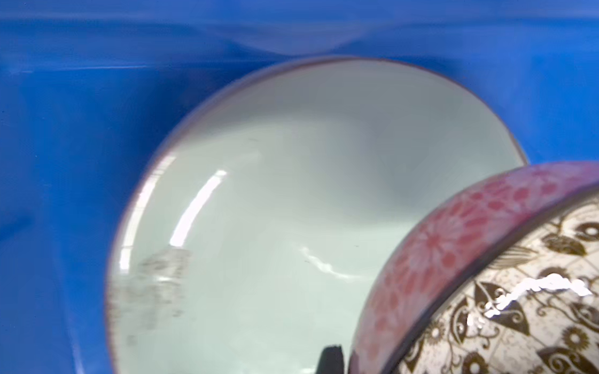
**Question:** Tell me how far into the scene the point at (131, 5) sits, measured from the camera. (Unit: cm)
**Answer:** around 8.6 centimetres

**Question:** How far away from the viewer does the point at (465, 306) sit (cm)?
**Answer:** around 12.3 centimetres

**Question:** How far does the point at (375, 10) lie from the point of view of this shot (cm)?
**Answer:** around 9.2 centimetres

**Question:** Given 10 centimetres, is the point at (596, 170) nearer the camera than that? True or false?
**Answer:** true

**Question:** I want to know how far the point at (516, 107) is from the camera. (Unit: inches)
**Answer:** around 7.9 inches

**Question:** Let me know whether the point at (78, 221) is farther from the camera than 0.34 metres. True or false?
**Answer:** false

